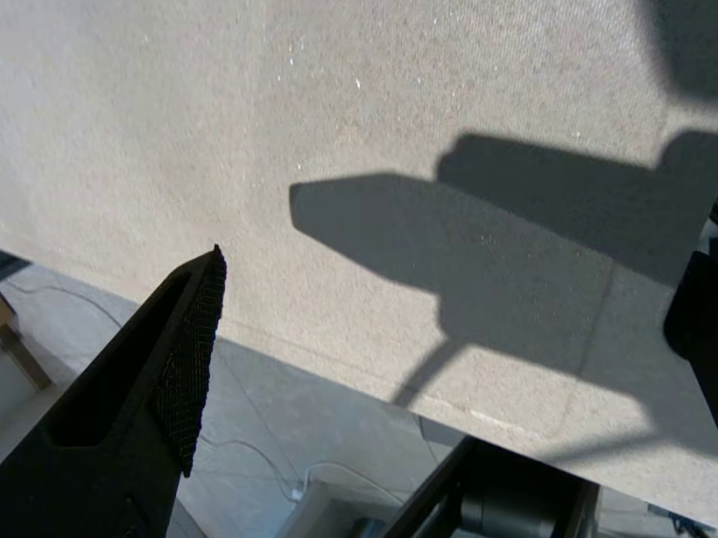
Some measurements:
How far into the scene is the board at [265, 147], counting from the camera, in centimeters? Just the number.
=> 13.8
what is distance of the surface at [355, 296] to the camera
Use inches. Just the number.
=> 5.7
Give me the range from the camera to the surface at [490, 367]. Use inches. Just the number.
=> 5.2
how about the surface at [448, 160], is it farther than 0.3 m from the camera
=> no
